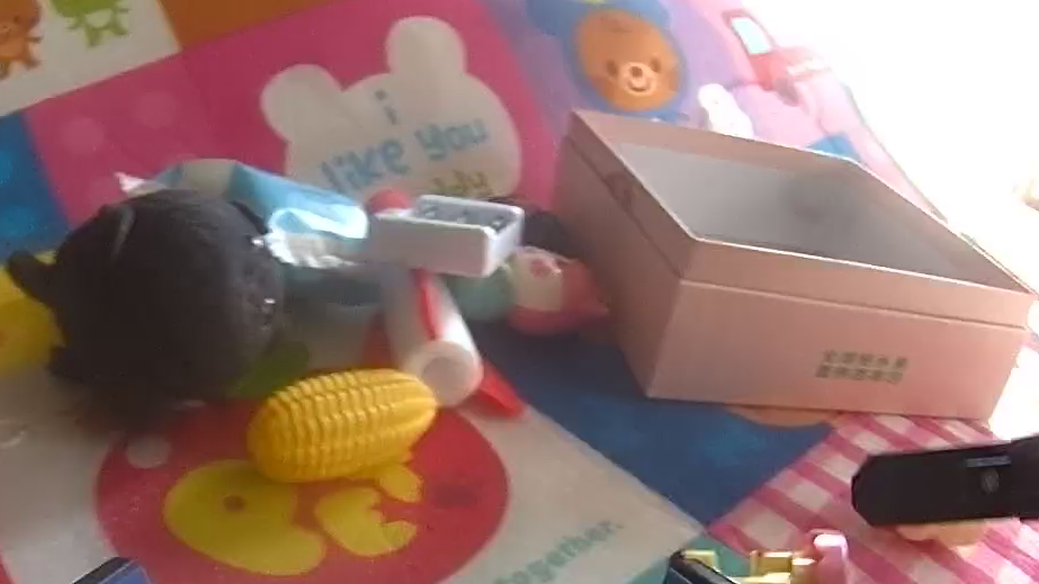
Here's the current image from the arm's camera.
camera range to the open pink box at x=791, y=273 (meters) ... 0.30
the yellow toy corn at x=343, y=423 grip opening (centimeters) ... 3
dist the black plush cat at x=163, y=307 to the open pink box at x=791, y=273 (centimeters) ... 23
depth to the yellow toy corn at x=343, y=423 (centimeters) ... 25
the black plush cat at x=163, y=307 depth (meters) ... 0.25
